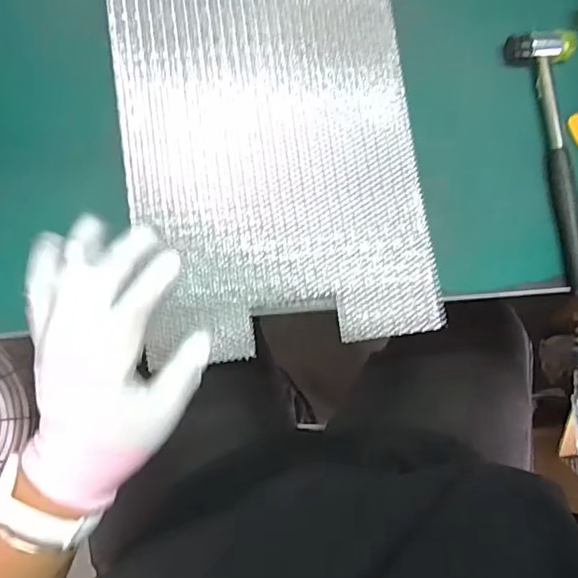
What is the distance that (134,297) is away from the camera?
1.014 feet

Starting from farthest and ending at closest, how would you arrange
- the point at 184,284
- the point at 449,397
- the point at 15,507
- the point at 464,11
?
the point at 449,397 > the point at 464,11 > the point at 184,284 > the point at 15,507

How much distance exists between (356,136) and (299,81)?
0.230 ft

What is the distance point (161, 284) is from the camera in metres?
0.312

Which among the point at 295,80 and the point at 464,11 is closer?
the point at 295,80

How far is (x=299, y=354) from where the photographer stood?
115.3 centimetres

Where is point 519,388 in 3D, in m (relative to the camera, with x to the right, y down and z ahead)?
(0.293, 0.127, 0.654)

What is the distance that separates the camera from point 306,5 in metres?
0.488

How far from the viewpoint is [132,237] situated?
12.56 inches

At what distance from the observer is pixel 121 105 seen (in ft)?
1.522

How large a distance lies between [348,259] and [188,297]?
13.9cm

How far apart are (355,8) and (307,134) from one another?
12.8cm

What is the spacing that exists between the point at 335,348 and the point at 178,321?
2.408 feet

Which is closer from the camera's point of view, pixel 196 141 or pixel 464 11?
pixel 196 141

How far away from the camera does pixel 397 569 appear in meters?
0.256

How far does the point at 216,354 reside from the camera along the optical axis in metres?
0.440

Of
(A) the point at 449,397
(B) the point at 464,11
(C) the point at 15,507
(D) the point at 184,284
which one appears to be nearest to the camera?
(C) the point at 15,507

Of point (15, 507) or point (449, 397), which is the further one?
point (449, 397)

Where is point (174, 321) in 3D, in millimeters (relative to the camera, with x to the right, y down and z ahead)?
(-93, 27, 441)

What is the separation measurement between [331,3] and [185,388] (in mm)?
371

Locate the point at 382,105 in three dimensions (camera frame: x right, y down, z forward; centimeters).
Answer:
(8.4, -16.4, 47.7)

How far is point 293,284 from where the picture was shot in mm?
455

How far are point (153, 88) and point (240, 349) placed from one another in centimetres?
23.6
